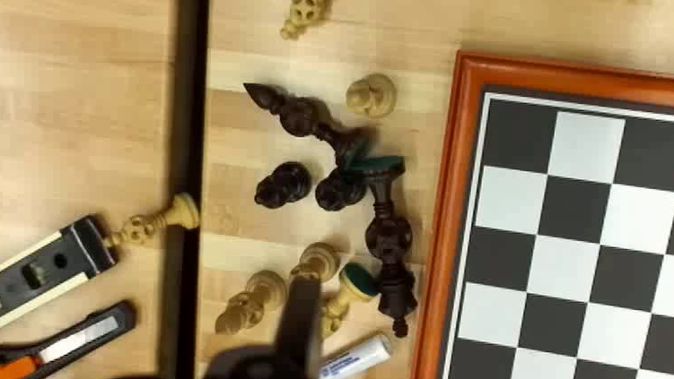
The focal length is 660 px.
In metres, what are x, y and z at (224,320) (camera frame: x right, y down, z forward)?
(-0.076, 0.090, 0.450)

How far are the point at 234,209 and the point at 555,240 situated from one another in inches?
8.90

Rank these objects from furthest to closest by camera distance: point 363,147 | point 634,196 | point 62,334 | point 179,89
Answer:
point 62,334, point 179,89, point 363,147, point 634,196

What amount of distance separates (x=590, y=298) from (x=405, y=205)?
13.8cm

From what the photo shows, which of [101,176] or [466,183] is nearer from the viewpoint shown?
[466,183]

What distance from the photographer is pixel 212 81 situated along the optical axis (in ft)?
1.550

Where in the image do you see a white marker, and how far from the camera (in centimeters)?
(354,359), 46.6 centimeters

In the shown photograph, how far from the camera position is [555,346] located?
1.399ft

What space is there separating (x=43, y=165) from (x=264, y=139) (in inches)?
6.77

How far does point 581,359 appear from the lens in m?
0.423

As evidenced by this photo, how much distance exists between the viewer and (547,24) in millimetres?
411

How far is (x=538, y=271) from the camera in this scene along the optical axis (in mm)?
422

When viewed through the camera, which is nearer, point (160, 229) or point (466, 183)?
point (466, 183)

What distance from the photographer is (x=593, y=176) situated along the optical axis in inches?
15.90

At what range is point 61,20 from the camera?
0.484m

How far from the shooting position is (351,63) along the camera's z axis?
0.447 meters

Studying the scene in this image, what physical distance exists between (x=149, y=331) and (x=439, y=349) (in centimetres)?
22.5

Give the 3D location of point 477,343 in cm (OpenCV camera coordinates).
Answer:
(9.6, 10.6, 44.0)
